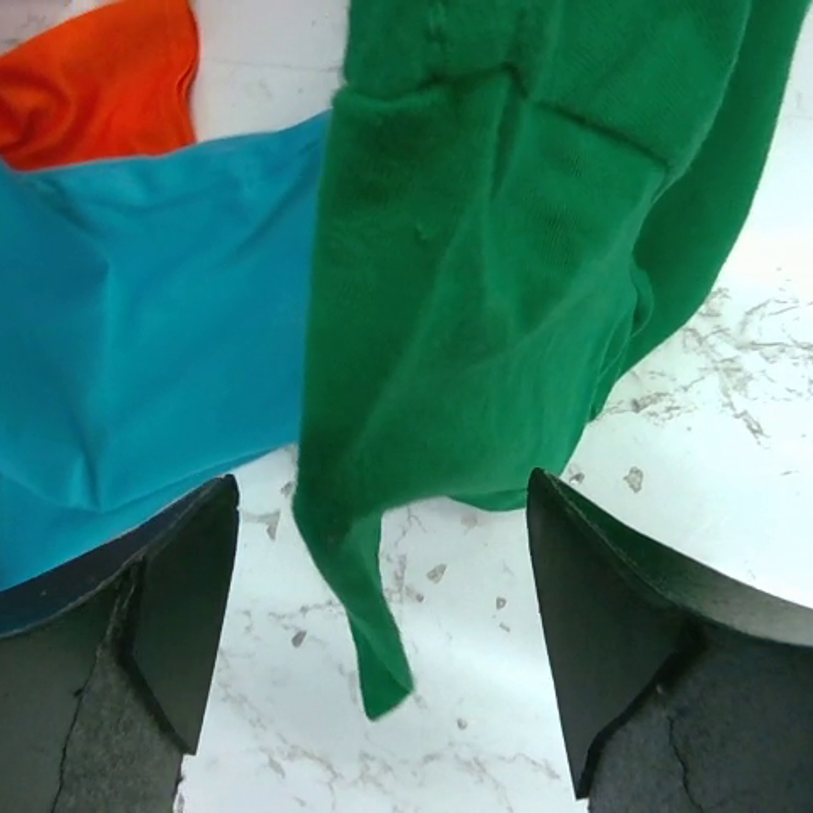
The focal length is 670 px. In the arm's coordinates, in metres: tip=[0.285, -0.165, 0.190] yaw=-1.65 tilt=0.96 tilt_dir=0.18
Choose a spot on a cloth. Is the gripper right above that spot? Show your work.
Cloth: pixel (99, 85)
Spot straight below the gripper: (518, 459)
Offset right in the image ≈ -0.225 m
Offset up in the image ≈ 0.210 m
Image right, in the arm's axes = (cos(yaw), sin(yaw)) = (cos(-1.65), sin(-1.65)) = (-0.079, -0.997)
Image up, in the arm's axes = (-sin(yaw), cos(yaw)) = (0.997, -0.079)
Move = offset right · image right + offset up · image up = -0.225 · (-0.079, -0.997) + 0.210 · (0.997, -0.079) = (0.227, 0.208) m
New position = tip + move = (0.285, -0.165) + (0.227, 0.208) = (0.512, 0.043) m
Length of the move = √(0.227² + 0.208²) = 0.308 m
Lined up (within 0.02 m)? 0.308 ≥ 0.02, so no
